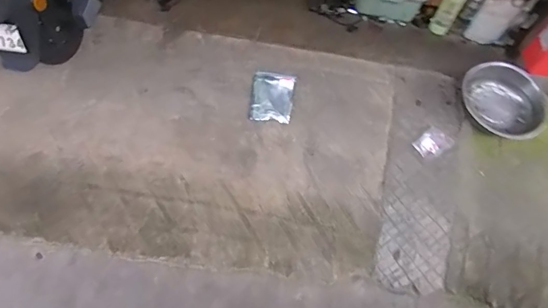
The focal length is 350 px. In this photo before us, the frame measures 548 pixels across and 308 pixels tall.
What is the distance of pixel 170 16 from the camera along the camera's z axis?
174.9 centimetres

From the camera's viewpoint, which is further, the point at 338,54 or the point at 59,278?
the point at 338,54

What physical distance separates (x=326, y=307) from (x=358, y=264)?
0.21 meters

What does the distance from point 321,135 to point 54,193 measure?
1136 millimetres

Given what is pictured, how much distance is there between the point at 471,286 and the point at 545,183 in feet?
1.76

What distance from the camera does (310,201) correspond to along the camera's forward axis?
143.4 centimetres

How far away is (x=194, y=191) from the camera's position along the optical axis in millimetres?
1415

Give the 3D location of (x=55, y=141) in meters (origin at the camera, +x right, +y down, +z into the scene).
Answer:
(-0.923, -0.055, 1.477)

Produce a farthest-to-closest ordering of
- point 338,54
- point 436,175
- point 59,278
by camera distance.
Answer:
point 338,54
point 436,175
point 59,278

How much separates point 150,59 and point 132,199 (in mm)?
633

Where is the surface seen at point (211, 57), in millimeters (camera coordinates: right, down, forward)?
(-291, -447, 1632)

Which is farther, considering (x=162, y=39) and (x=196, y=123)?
(x=162, y=39)

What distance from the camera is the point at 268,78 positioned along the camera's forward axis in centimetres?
160.8

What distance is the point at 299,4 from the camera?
1.82 meters

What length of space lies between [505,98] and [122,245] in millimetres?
1778

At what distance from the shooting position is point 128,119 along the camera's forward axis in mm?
1519

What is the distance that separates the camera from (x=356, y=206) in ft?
4.63

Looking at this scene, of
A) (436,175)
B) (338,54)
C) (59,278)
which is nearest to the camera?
(59,278)

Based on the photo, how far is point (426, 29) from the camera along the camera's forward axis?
1870 mm

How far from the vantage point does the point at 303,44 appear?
170.8cm

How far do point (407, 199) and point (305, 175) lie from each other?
43.2cm

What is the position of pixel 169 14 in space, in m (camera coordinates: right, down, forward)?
(-0.520, -0.695, 1.744)

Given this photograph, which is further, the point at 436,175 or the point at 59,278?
the point at 436,175
